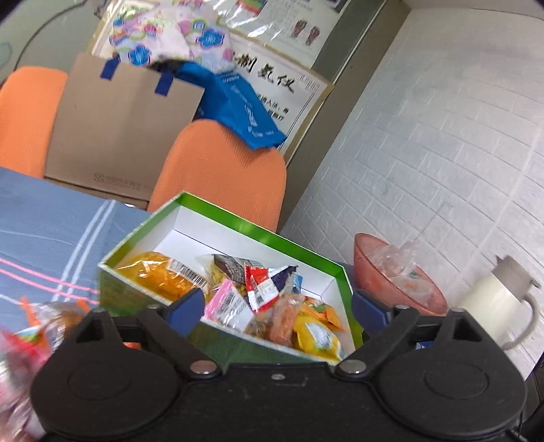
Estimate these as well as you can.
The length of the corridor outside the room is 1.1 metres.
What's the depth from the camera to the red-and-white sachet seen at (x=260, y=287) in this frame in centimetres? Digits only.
25.0
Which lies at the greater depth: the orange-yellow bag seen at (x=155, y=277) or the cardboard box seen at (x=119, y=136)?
cardboard box
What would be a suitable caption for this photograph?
Gripper above a box of packets
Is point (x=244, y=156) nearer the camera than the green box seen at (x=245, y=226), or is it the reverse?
green box seen at (x=245, y=226)
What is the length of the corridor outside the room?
The corridor outside the room is 1.1 metres long.
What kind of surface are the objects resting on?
They are resting on a table covered with a blue-grey patterned cloth.
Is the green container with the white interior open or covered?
It is open at the top.
